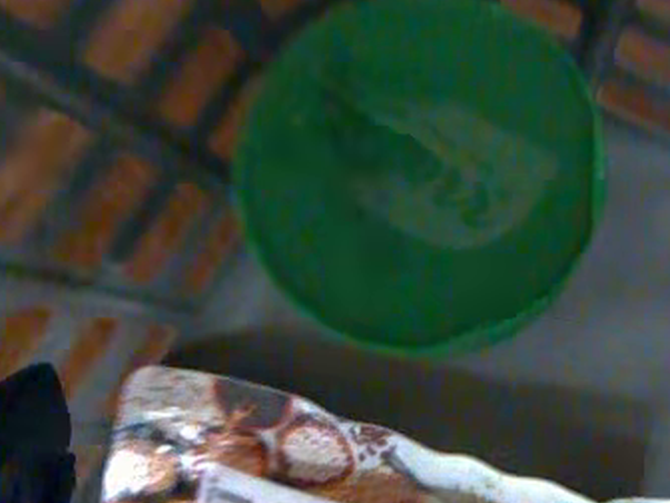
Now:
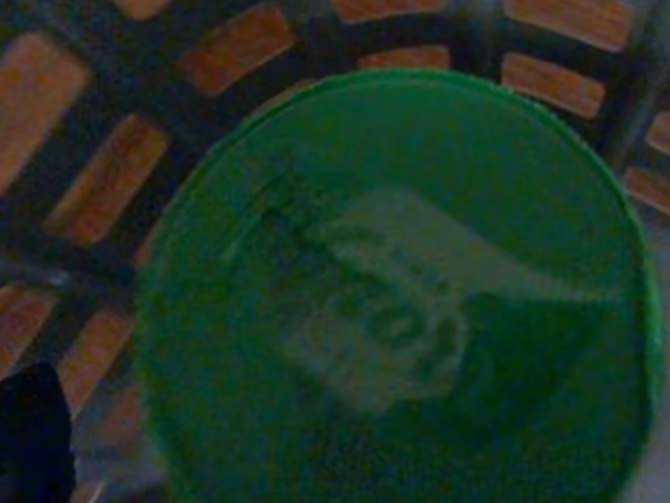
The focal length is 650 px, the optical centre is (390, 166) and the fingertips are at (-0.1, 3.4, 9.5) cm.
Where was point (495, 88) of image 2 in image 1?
[497, 11]
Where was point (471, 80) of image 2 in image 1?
out of view
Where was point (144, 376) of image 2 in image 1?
[248, 206]
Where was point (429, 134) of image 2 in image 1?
[449, 36]
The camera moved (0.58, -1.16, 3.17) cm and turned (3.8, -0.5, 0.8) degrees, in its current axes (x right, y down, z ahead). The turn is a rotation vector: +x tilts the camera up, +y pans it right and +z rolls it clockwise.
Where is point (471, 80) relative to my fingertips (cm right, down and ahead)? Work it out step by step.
Match in image 1: out of view, so can't triangulate
Depth by eye: about 8.5 cm
Right of the camera = (x - centre x) * depth / focal length = (471 - 390) * 8.5 / 650 = 1.1 cm
Down from the camera = (y - centre y) * depth / focal length = (80 - 166) * 8.5 / 650 = -1.1 cm
Offset = (right, down, depth) - fingertips = (1.1, -1.1, 8.5) - (-0.1, 3.4, 9.5) = (1.2, -4.5, -1.0) cm
If I closed now, would that point be between the fingertips? no
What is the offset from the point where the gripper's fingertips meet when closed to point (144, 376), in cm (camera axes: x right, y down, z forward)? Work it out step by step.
Match in image 1: (248, 206)
Lens distortion: small
With the camera's turn undone = (248, 206) rotated by (-3.8, 0.5, -0.8) degrees = (254, 251)
Parallax in y = 251 - 376 = -125 px
Pixels from centre = 251 - 166 = 85 px
Depth = (focal length * move down - pixels from centre * move ahead) / parallax = (650 * (-1.16) - 85 * 3.17) / (-125) = (-754 - 269.45) / (-125) = -1023.45 / (-125) = 8.2 cm
Right of the camera = (x - centre x) * depth / focal length = (144 - 390) * 8.2 / 650 = -3.1 cm
Down from the camera = (y - centre y) * depth / focal length = (376 - 166) * 8.2 / 650 = 2.6 cm
Offset = (right, down, depth) - fingertips = (-3.1, 2.6, 8.2) - (-0.1, 3.4, 9.5) = (-3.0, -0.8, -1.3) cm
If I closed now, would that point be between the fingertips? maybe
